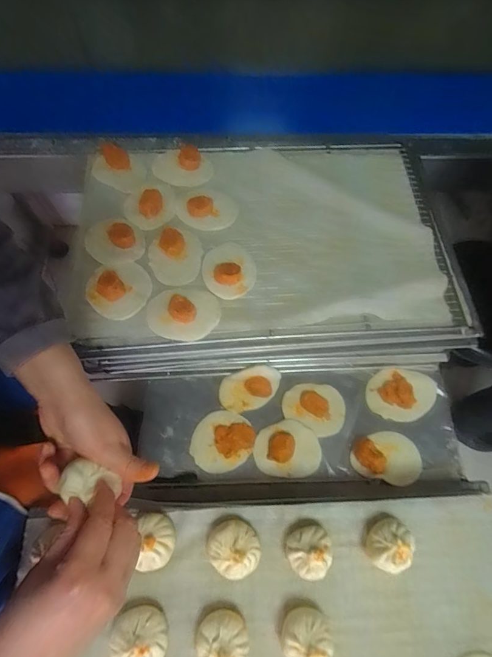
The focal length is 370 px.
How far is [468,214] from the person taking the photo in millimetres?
1302

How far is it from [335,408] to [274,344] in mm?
152

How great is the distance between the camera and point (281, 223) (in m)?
0.640

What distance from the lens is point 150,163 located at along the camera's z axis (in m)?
0.698

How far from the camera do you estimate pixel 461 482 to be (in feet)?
1.844

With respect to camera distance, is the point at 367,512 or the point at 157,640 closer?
the point at 157,640

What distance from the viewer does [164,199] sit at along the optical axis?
2.154 ft

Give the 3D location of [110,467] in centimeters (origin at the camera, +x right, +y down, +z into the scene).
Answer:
(-12.5, 12.9, 34.4)

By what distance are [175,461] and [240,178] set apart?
506 millimetres

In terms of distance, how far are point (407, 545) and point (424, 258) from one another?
0.427 meters

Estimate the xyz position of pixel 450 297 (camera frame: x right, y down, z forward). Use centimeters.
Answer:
(32.7, -5.0, 59.2)

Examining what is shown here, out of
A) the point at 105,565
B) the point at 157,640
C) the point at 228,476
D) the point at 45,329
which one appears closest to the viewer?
the point at 105,565

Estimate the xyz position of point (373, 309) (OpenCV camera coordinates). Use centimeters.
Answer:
(19.9, -3.0, 57.7)

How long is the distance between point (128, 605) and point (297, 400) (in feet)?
1.138

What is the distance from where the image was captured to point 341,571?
0.446 meters

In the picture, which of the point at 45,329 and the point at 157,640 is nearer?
the point at 45,329

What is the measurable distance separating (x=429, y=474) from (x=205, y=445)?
0.346 m

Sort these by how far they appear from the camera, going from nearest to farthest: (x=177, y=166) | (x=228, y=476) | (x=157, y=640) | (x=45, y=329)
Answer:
1. (x=45, y=329)
2. (x=157, y=640)
3. (x=228, y=476)
4. (x=177, y=166)

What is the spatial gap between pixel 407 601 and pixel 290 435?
0.241m

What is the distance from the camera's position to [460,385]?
52.22 inches

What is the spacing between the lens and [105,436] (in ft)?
1.141

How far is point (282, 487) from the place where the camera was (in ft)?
1.852

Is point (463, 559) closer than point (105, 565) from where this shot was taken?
No
